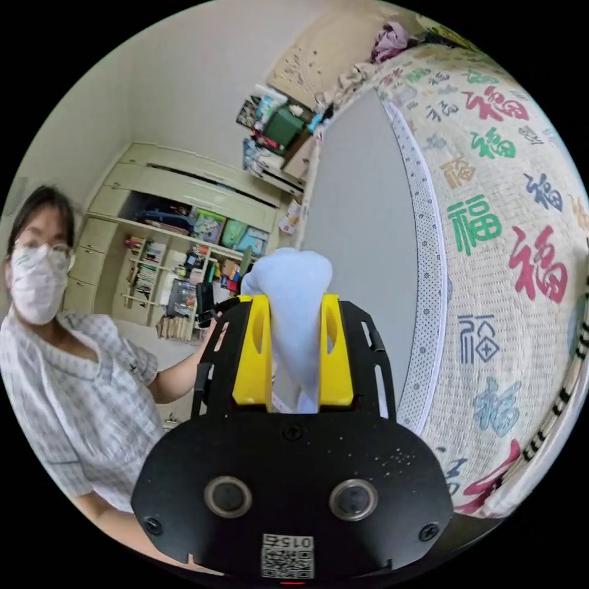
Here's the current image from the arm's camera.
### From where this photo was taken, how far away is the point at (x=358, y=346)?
I'd say 7.9 centimetres.

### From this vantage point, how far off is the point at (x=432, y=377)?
I'd estimate 21.9 centimetres.

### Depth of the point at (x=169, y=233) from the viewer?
Roughly 195.9 centimetres from the viewpoint.

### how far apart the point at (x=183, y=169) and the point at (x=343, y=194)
Roughly 293.7 centimetres.

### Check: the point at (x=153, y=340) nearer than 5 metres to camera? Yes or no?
yes

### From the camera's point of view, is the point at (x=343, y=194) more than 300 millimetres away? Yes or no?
yes

